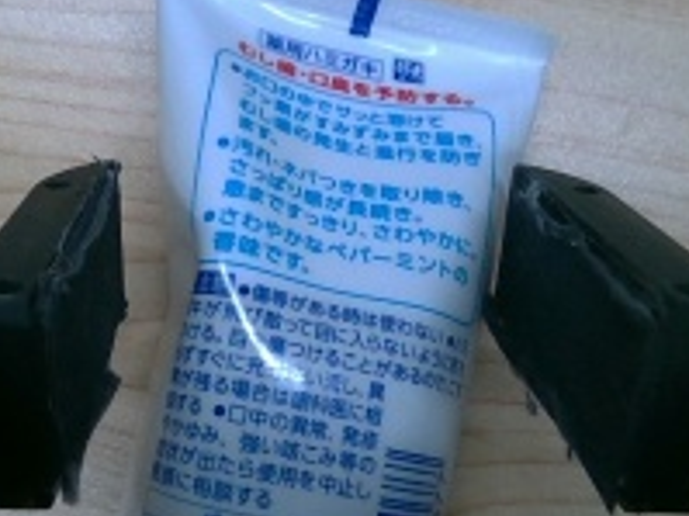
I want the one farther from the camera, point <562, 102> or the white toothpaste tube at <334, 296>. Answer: Point <562, 102>
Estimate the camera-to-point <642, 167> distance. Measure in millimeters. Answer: Approx. 125 mm
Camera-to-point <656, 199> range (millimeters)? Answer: Approx. 125 mm
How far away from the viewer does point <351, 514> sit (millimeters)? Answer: Approx. 85 mm
